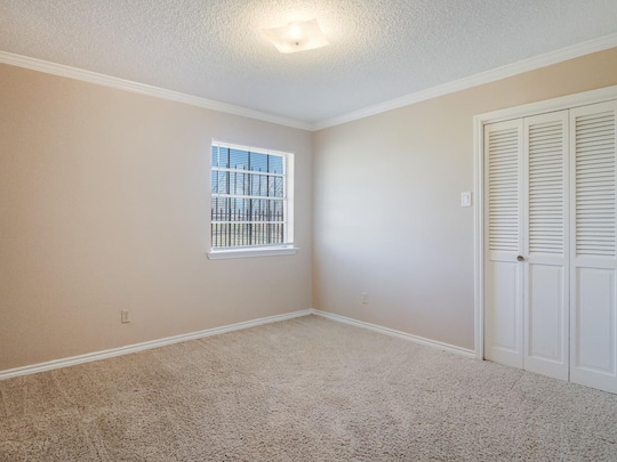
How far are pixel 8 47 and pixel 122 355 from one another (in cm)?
262

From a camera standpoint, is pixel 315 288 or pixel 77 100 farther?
pixel 315 288

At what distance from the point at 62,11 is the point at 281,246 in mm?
3098

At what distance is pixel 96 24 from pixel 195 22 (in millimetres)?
665

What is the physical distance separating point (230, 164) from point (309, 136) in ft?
3.92

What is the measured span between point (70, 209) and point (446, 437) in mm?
3273

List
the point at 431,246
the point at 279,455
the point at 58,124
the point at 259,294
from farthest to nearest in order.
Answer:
the point at 259,294, the point at 431,246, the point at 58,124, the point at 279,455

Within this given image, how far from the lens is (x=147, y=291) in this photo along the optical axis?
3.59 meters

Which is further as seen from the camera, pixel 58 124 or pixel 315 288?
pixel 315 288

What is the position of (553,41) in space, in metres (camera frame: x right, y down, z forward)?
(1.75, -1.36, 2.67)

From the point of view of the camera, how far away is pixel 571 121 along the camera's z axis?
9.22 ft

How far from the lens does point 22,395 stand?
102 inches

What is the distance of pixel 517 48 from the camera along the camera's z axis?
109 inches

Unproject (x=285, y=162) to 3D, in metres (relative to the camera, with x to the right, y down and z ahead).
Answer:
(-0.30, -0.88, 4.81)

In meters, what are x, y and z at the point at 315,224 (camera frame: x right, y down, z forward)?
(0.10, -0.09, 4.93)

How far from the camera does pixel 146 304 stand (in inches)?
141

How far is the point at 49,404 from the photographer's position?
2453 millimetres

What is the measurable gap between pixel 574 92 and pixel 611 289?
1467mm

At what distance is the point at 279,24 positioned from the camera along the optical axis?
2415 millimetres

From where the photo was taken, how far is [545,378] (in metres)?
2.90

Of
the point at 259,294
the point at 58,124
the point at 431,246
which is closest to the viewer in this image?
the point at 58,124

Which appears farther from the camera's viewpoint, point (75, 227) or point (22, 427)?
point (75, 227)

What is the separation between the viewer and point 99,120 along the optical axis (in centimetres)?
330
